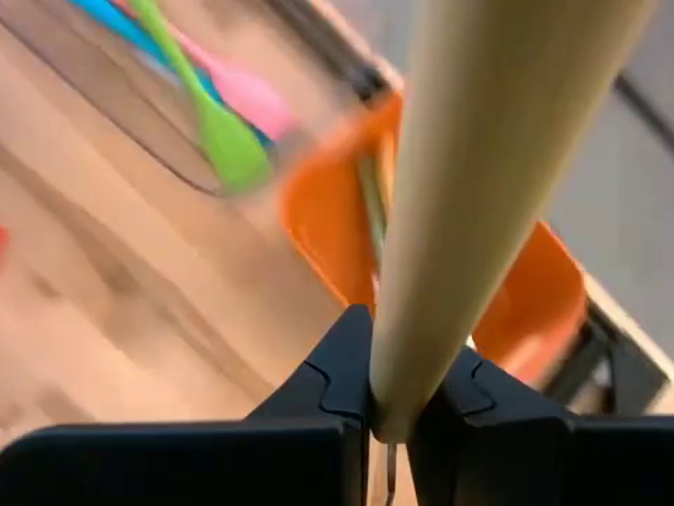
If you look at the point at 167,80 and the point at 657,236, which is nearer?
the point at 167,80

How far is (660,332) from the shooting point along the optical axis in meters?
1.02

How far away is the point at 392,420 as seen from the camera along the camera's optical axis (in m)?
0.07

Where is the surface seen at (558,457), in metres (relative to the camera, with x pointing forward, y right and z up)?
(0.040, 0.019, -0.018)

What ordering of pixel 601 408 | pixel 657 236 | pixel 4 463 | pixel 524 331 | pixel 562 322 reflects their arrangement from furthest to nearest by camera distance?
pixel 657 236 → pixel 601 408 → pixel 524 331 → pixel 562 322 → pixel 4 463

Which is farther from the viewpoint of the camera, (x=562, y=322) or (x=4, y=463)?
(x=562, y=322)

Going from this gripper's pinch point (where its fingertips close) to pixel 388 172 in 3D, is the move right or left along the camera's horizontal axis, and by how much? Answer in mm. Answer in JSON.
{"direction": "right", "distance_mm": 27}

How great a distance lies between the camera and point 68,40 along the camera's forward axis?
1.152 ft

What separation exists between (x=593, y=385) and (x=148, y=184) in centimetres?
39.7

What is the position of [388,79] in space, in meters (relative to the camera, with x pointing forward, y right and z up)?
(0.376, 0.043, 0.144)

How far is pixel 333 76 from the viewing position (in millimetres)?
385

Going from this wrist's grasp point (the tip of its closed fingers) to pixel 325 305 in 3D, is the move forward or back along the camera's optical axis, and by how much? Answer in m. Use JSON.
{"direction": "forward", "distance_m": 0.254}

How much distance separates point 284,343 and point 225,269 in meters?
0.07

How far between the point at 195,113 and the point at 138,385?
0.21 metres

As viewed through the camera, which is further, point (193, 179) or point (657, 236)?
point (657, 236)

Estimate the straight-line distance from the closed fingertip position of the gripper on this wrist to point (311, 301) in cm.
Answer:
25.5

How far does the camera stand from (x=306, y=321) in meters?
0.36

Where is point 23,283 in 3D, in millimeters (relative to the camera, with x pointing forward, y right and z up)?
(326, -223, -21)

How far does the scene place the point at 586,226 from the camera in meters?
1.02

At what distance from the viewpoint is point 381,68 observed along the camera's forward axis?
0.38 metres

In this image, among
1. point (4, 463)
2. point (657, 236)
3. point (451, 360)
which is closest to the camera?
point (4, 463)

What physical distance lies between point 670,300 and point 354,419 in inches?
49.13

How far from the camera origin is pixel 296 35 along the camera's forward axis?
38.4 centimetres

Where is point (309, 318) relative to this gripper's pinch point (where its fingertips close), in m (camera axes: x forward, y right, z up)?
(0.251, -0.034, -0.033)

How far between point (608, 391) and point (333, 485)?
16.84 inches

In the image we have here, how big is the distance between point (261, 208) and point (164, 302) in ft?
0.33

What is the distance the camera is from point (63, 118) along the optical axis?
34.4 cm
